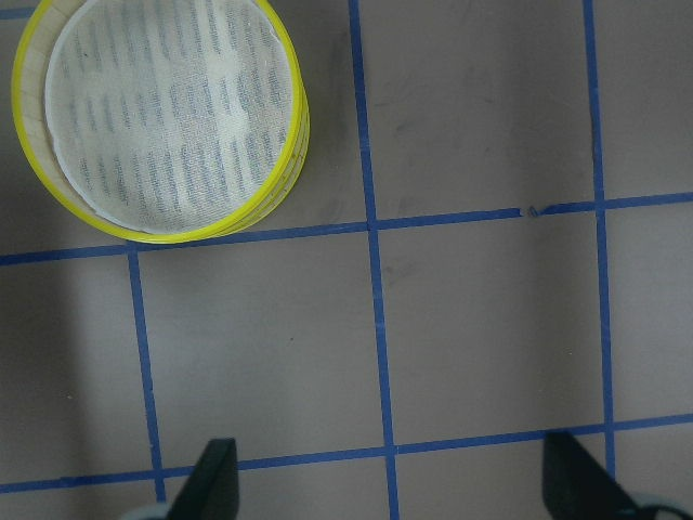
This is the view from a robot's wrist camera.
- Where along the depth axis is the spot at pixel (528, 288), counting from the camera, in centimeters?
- 52.3 cm.
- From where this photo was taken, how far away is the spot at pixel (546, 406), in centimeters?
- 53.4 cm.
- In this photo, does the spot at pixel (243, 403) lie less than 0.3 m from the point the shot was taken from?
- No.
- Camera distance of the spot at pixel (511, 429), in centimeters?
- 53.5 cm.
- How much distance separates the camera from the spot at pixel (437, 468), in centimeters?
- 53.5 cm.
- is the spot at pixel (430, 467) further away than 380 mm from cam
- Yes.
